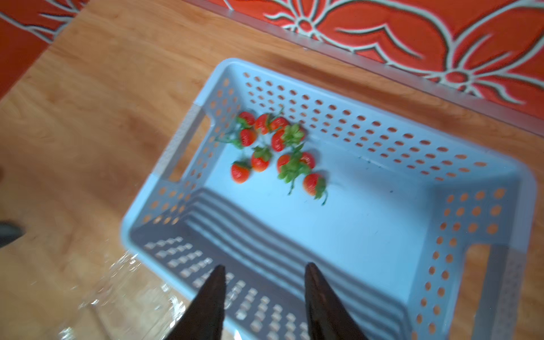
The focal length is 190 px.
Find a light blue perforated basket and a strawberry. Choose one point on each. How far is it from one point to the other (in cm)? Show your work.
Light blue perforated basket: pixel (425, 195), depth ≈ 22.8 cm
Strawberry: pixel (261, 156), depth ≈ 26.2 cm
Difference across the image ≈ 20.3 cm
Depth difference = 26.2 - 22.8 = 3.4 cm
Total distance = sqrt(difference across the image^2 + depth difference^2) = sqrt(20.3^2 + 3.4^2) = 20.6 cm
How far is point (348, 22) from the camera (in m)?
0.304
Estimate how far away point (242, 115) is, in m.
0.281
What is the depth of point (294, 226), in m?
0.241
